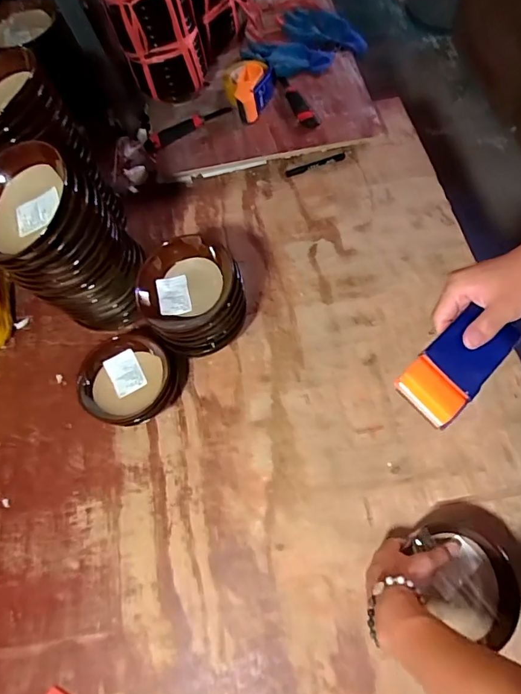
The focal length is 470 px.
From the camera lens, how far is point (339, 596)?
66.8 cm

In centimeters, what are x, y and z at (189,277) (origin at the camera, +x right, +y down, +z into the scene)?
(-11.4, -12.1, 77.4)

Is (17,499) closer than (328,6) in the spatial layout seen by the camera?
Yes

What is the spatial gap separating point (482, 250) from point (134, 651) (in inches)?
74.43

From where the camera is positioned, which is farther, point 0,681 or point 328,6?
point 328,6

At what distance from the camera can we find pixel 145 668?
2.222 ft

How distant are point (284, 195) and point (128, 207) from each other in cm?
33.5

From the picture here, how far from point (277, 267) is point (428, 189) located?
364mm

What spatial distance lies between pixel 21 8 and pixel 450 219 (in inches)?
39.49

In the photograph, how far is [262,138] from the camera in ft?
3.212

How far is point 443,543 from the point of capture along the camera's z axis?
2.042ft

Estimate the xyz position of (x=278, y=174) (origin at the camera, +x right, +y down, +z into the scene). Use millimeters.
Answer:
(42, -385, 989)

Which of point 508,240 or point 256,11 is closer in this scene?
point 256,11

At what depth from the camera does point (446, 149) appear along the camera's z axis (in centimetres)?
193.4

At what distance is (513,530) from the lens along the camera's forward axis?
676mm

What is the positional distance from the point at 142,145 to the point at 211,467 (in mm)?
717

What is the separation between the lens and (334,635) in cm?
66.4

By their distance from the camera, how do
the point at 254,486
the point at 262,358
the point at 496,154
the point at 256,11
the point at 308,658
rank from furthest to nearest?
the point at 496,154 > the point at 256,11 > the point at 262,358 > the point at 254,486 > the point at 308,658

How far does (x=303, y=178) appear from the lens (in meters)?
0.975

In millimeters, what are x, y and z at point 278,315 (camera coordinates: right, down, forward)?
(38, -65, 854)

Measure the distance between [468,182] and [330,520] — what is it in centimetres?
178.0

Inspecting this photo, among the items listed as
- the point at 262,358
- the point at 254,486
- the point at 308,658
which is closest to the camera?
the point at 308,658

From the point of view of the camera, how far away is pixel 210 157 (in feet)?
3.199
